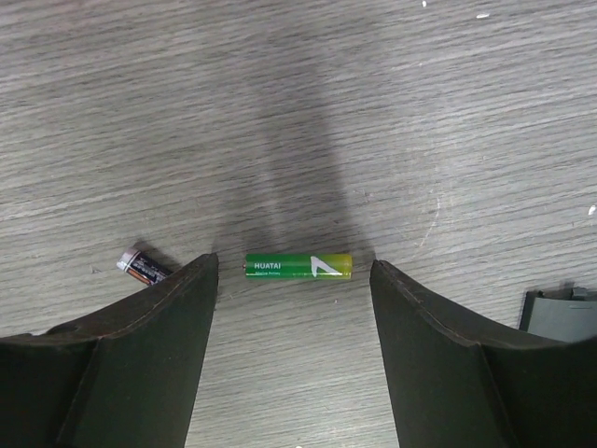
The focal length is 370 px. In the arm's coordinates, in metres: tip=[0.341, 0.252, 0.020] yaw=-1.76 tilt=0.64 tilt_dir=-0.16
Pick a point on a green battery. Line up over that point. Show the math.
Green battery: at (326, 266)
Spot straight below the gripper: (293, 267)
Offset right in the image: about 0.014 m
Offset up in the image: about 0.001 m
Image right, in the arm's axes = (cos(yaw), sin(yaw)) = (cos(-1.76), sin(-1.76)) = (-0.188, -0.982)
Image up, in the arm's axes = (-sin(yaw), cos(yaw)) = (0.982, -0.188)
Move = offset right * image right + offset up * image up = 0.014 * (-0.188, -0.982) + 0.001 * (0.982, -0.188) = (-0.002, -0.014) m
New position = tip + move = (0.341, 0.252) + (-0.002, -0.014) = (0.339, 0.238) m
Length of the move = sqrt((-0.002)^2 + (-0.014)^2) = 0.014 m
Lined up before the move (within 0.02 m)? 0.014 < 0.02, so yes
